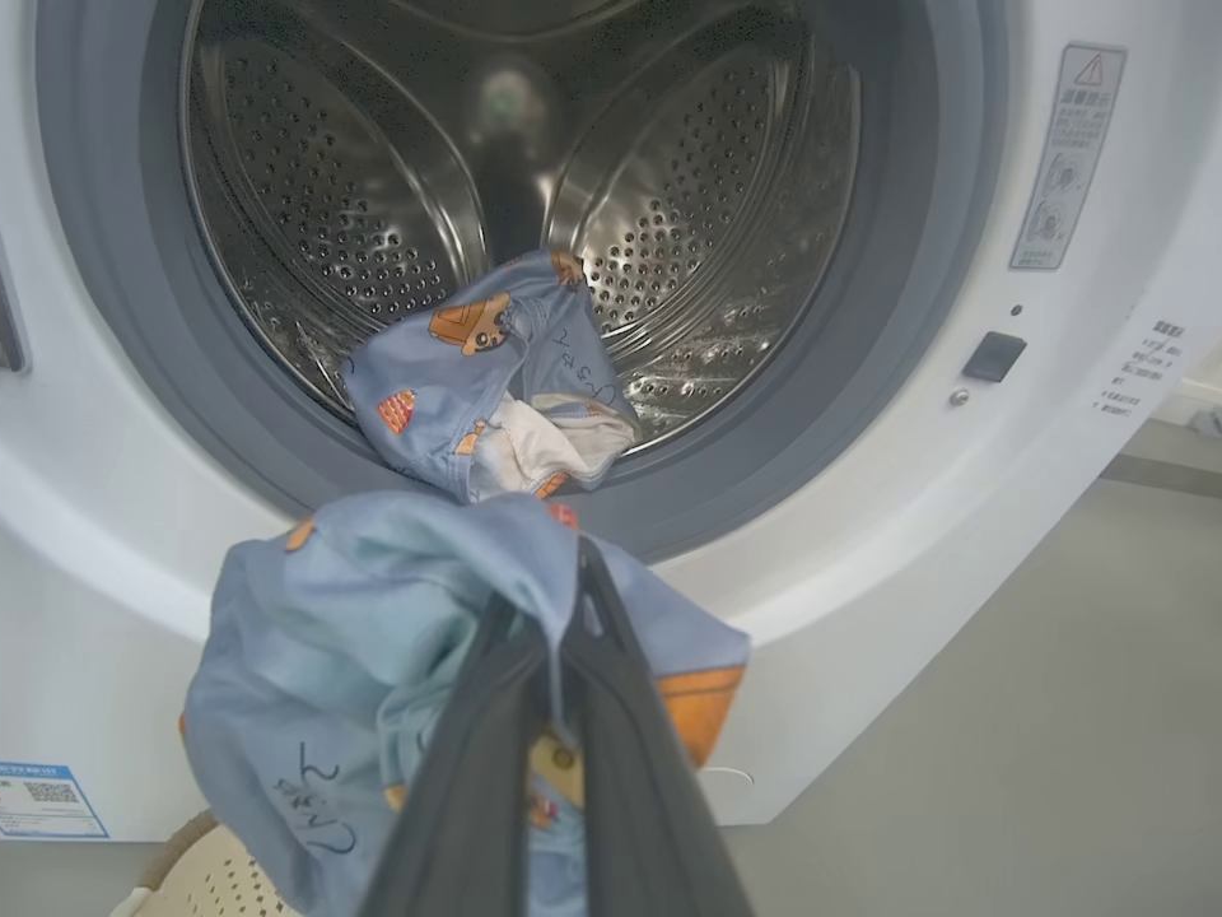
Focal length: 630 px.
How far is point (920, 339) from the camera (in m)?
0.272
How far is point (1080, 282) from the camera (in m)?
0.261
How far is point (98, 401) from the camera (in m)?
0.228
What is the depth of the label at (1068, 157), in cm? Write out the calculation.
Actual size ≈ 8.3 cm
Opposite edges: (1040, 269), (1096, 47)
Size in pixels = √((1096 - 1040)² + (269 - 47)²) = 229 px
Distance = focal length × actual size / size in pixels = 630 × 8.3 / 229 = 22.8 cm
